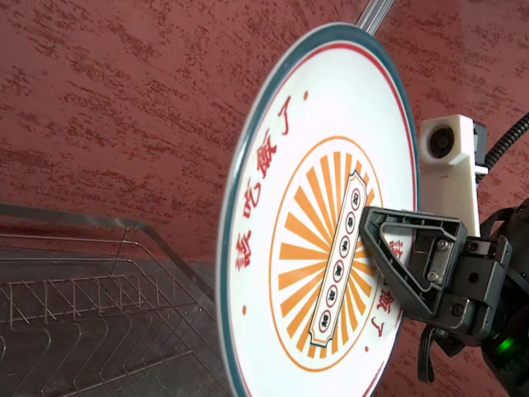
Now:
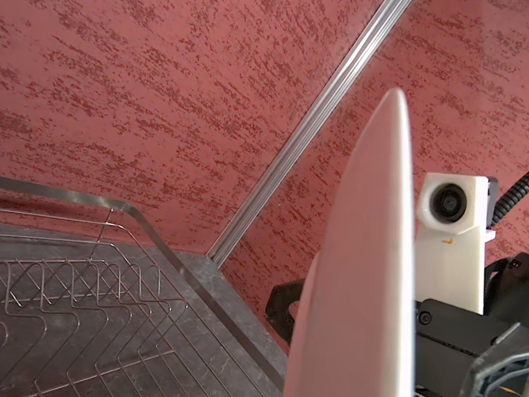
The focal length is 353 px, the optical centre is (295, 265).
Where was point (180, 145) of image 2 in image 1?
[184, 163]
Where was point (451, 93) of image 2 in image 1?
[436, 89]
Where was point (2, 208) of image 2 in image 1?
[31, 236]
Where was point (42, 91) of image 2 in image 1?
[59, 129]
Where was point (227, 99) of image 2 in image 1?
[225, 117]
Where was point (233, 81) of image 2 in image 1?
[228, 100]
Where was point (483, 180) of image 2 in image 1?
moved
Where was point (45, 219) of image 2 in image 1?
[68, 243]
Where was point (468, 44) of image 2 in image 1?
[448, 41]
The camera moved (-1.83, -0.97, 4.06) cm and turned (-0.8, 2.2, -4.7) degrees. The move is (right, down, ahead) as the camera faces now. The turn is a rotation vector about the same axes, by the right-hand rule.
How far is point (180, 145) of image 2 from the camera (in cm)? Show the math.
In image 1: (184, 163)
Lens distortion: small, but non-square pixels can throw off triangulation
Estimated depth: about 62.3 cm
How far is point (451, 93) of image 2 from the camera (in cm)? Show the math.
In image 1: (436, 89)
Lens distortion: small, but non-square pixels can throw off triangulation
Estimated depth: about 71.7 cm
